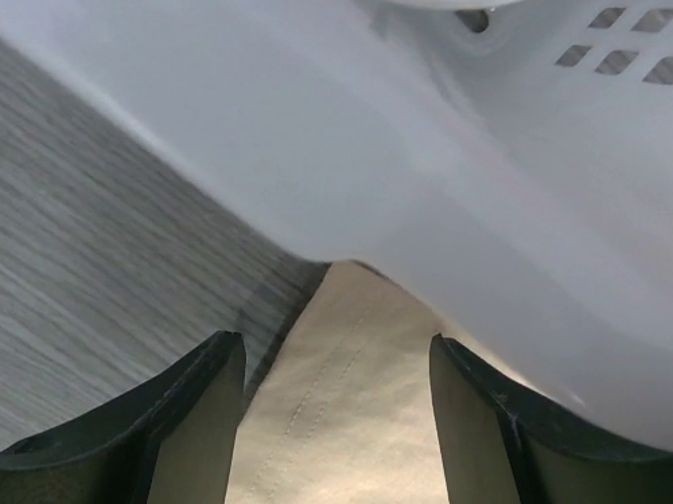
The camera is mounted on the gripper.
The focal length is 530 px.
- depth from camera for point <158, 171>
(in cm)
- roughly 14.1 cm
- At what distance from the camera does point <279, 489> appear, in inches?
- roughly 6.7 in
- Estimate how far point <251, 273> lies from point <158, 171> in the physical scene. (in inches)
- roughly 1.4 in
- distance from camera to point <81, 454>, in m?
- roughly 0.062 m
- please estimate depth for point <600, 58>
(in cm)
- roughly 11.2 cm
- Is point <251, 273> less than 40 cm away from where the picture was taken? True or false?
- true
